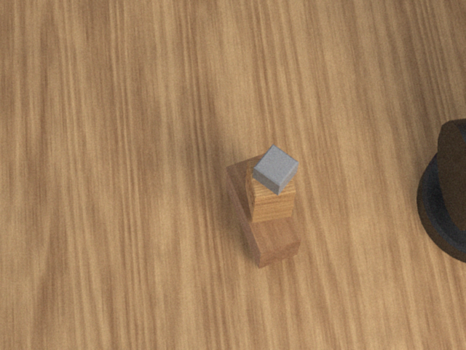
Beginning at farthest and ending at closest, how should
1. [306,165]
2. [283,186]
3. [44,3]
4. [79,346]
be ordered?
[44,3]
[306,165]
[79,346]
[283,186]

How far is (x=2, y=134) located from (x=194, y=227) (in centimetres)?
23.0

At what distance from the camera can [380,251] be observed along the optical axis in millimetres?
868

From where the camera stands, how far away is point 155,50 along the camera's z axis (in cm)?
94.5

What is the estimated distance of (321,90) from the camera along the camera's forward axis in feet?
3.05

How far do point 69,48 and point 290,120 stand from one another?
0.847 feet

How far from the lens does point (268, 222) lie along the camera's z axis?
81.5cm

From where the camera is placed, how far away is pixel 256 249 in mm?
825

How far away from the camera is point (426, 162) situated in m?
0.90

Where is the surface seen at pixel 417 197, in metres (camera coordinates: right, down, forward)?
(0.190, 0.023, 0.879)

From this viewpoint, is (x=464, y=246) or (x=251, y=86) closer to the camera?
(x=464, y=246)

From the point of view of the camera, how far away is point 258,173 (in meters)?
0.73

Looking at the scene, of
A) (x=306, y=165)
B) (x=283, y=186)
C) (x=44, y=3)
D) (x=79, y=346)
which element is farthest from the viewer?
(x=44, y=3)

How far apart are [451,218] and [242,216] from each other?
201 millimetres

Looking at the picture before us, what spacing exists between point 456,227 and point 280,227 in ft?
0.58

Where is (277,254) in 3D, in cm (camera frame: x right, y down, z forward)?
(4.4, 7.8, 83.5)

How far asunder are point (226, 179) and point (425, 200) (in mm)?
200

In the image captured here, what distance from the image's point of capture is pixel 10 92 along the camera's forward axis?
92.7 centimetres

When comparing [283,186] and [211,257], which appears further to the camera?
[211,257]

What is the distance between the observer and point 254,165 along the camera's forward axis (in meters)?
0.76

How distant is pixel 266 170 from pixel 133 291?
0.22 metres

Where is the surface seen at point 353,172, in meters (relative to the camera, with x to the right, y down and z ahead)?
(0.127, -0.003, 0.898)
